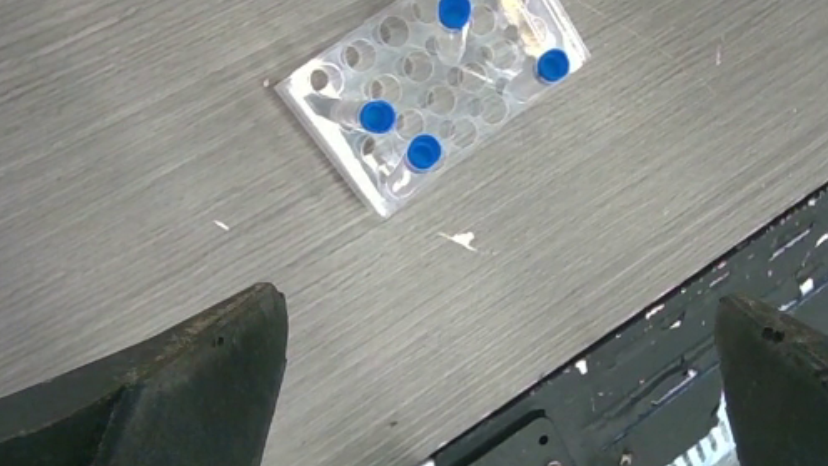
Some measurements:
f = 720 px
[request] Moving sideways at a steady speed, the small blue-capped tube at (553, 64) would exit the picture quickest by heading which way, left or right?
[reply] right
[request] Turning the image 90 degrees counterclockwise, in which half would the small blue-capped tube at (553, 64) land, top or bottom?
[reply] top
